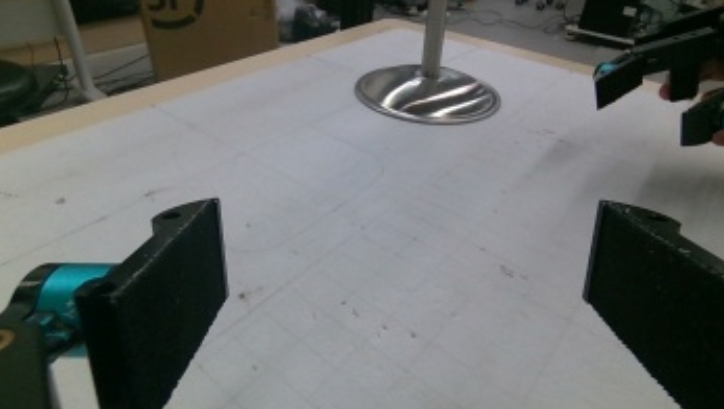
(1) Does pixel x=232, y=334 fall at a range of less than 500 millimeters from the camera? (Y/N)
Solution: Y.
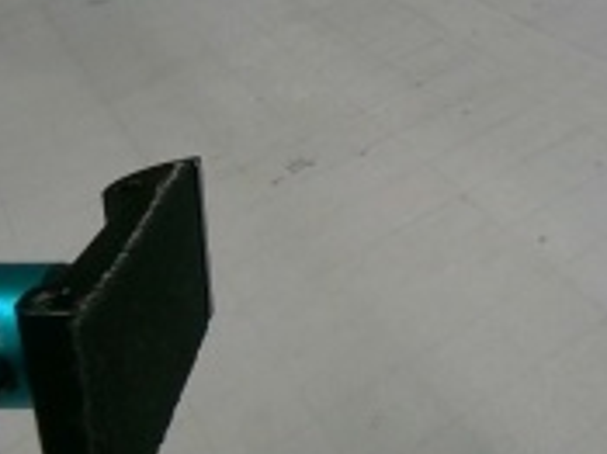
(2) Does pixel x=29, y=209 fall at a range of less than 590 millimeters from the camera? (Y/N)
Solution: Y.
